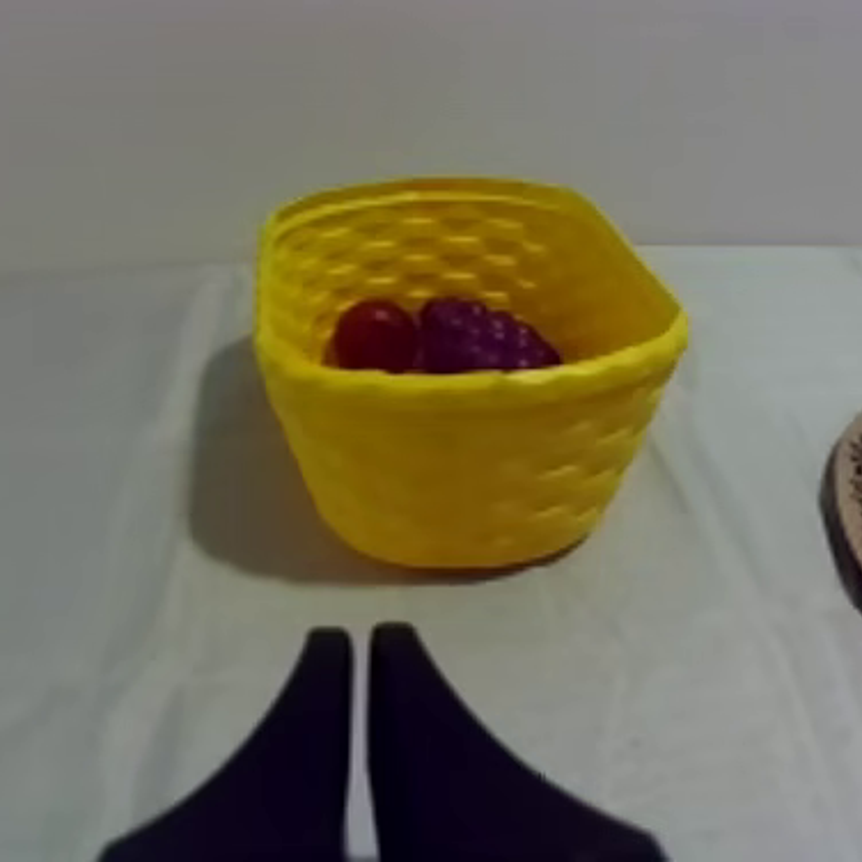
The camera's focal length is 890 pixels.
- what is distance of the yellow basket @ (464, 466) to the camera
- I'd estimate 34.9 centimeters.
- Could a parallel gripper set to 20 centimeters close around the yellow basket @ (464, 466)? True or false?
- True
